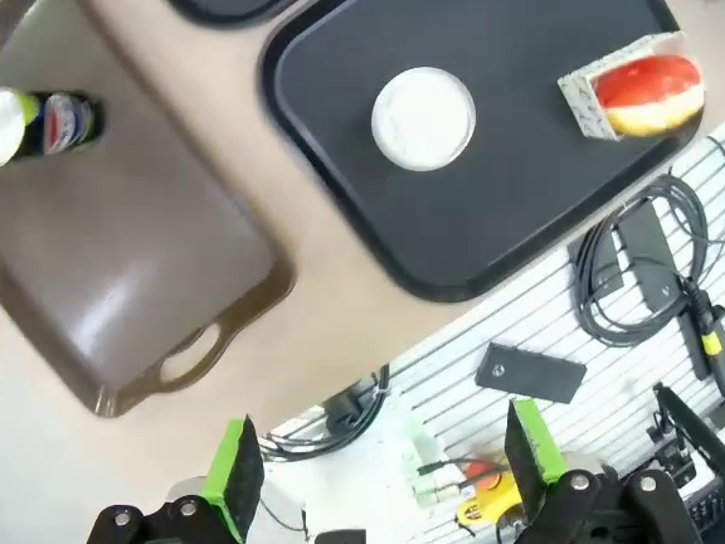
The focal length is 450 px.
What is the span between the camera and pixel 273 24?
1.022 feet

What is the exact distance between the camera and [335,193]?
1.165ft

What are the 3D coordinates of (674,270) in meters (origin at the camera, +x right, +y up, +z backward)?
(0.428, 0.009, -0.524)

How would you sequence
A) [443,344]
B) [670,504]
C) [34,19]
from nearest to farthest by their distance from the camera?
[670,504] < [34,19] < [443,344]

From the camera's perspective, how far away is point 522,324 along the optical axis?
1.852ft

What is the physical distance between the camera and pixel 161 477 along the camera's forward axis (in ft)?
1.534

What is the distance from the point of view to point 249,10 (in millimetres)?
306

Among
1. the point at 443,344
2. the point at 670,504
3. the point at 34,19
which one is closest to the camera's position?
the point at 670,504

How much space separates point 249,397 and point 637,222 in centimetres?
50.3

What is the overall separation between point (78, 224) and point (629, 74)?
0.469m

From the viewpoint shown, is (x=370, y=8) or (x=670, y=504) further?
(x=370, y=8)

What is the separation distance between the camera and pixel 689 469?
23.17 inches

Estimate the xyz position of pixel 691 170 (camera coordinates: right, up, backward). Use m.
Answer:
(0.442, 0.143, -0.490)

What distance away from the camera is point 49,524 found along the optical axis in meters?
0.525

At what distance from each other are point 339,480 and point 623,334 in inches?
17.45

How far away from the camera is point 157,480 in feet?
1.541

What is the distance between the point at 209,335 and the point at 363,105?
24.1cm

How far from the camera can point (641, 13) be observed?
0.982ft

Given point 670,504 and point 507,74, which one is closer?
point 670,504

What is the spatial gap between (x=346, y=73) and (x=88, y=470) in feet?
1.790

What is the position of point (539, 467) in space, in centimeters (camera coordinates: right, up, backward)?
(4.3, -4.6, -9.6)

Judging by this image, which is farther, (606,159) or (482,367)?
(482,367)

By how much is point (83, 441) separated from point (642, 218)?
74.8cm
